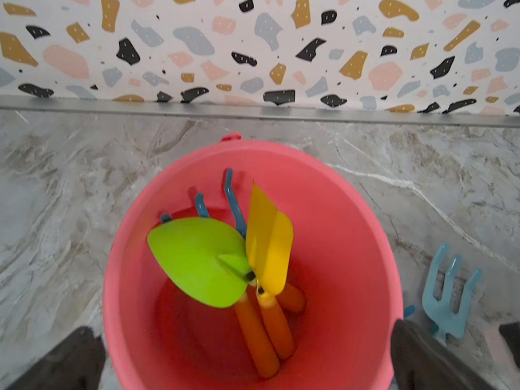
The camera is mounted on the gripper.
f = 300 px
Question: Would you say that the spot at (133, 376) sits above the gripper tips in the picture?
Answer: No

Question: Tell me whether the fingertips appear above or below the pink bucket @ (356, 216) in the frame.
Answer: Below

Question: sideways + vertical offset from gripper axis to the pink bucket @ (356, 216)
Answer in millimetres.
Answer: 92 millimeters to the right, 56 millimeters down

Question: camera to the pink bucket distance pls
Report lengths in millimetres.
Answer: Approximately 249 millimeters

